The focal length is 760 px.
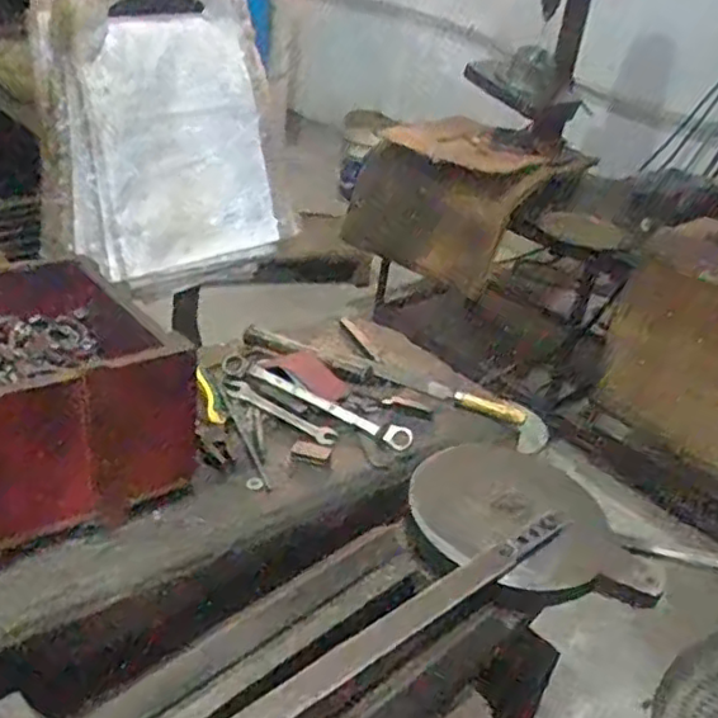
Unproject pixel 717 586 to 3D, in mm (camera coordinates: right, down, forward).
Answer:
(353, 225, 752)

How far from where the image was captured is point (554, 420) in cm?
114.0

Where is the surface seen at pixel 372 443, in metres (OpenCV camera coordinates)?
(0.015, 0.095, 0.852)

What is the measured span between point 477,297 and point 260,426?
0.389 m

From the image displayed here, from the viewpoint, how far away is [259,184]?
1001 millimetres

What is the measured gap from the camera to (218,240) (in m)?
0.955

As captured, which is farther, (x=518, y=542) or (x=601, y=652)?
(x=601, y=652)

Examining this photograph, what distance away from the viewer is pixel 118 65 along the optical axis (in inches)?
34.72

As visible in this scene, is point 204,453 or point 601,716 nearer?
point 204,453

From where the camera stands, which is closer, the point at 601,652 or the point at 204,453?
the point at 204,453

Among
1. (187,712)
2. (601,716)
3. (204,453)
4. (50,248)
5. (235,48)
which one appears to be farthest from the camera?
(601,716)

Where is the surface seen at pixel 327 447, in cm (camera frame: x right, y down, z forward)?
(-3.4, 9.6, 82.3)

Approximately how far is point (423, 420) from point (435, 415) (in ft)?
0.060

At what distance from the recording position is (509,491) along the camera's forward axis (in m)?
0.732

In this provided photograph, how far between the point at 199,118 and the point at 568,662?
1287 mm

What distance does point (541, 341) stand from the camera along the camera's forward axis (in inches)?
42.31

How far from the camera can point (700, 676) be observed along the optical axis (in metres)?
0.813

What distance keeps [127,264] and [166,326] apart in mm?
94

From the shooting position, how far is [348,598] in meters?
0.657

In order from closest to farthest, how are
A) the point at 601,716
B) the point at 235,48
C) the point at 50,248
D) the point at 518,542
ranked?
the point at 518,542 < the point at 50,248 < the point at 235,48 < the point at 601,716

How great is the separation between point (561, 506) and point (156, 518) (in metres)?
0.382

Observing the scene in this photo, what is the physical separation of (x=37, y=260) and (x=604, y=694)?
1383 mm

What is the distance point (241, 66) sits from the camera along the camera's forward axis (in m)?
0.966
